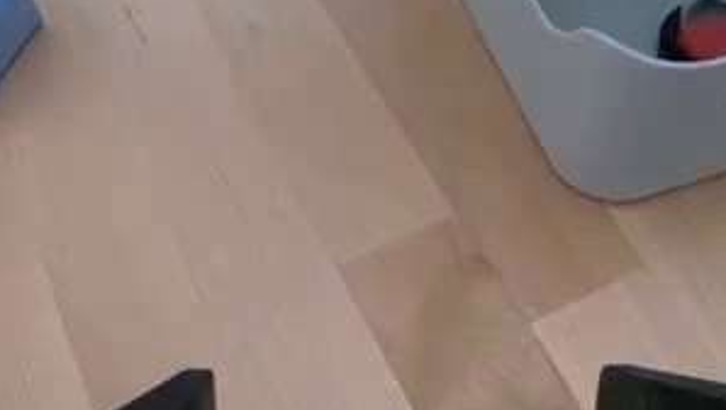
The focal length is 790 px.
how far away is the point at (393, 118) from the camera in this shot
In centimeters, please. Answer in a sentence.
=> From where the picture was taken, the point at (393, 118) is about 31 cm away.
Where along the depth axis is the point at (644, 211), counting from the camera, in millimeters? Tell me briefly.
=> The depth of the point at (644, 211) is 283 mm.
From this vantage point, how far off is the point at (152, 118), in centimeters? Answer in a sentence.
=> The estimated depth of the point at (152, 118) from the camera is 31 cm.
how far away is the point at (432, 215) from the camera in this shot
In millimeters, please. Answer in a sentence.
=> Measured from the camera, the point at (432, 215) is 285 mm away.
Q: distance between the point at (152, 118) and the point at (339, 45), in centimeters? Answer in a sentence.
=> The direct distance between the point at (152, 118) and the point at (339, 45) works out to 8 cm.
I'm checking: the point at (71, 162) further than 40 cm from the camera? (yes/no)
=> No
